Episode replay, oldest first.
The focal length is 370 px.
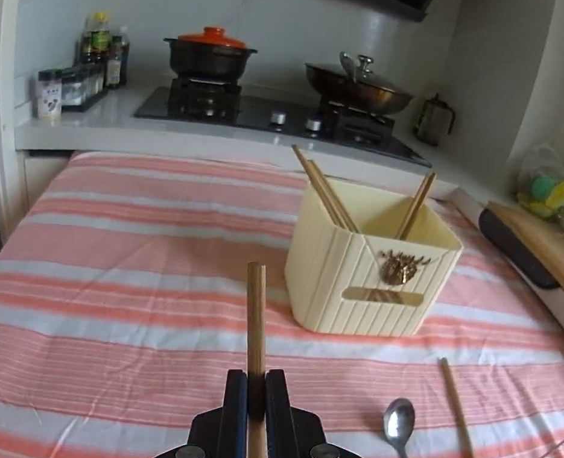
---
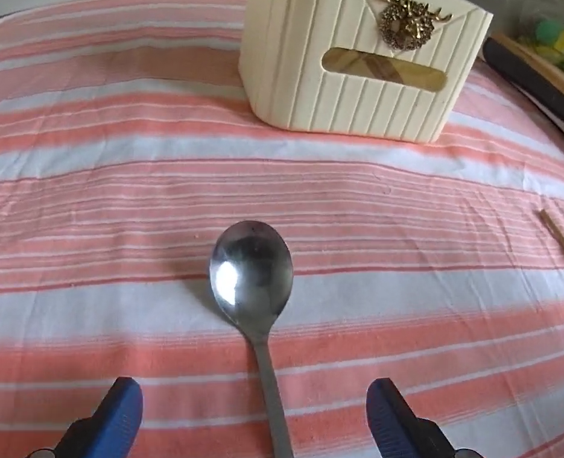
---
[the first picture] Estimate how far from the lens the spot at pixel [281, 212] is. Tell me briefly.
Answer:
61.0 centimetres, roughly.
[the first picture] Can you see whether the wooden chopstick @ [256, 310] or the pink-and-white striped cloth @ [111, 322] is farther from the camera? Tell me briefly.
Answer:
The pink-and-white striped cloth is deeper.
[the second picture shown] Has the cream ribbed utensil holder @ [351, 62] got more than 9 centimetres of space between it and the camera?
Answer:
Yes
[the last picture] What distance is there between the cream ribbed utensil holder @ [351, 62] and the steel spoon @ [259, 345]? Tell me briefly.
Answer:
It comes to 18.4 centimetres.
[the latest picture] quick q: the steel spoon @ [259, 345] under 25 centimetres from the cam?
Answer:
Yes
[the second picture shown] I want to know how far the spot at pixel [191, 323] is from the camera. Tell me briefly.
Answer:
It's about 14.4 centimetres away.
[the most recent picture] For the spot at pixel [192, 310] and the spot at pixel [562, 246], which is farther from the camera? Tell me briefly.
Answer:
The spot at pixel [562, 246] is the farther one.
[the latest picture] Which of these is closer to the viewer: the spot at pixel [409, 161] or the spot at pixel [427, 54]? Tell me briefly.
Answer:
The spot at pixel [427, 54].
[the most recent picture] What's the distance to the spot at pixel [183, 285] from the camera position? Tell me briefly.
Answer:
The spot at pixel [183, 285] sits about 15.5 centimetres away.
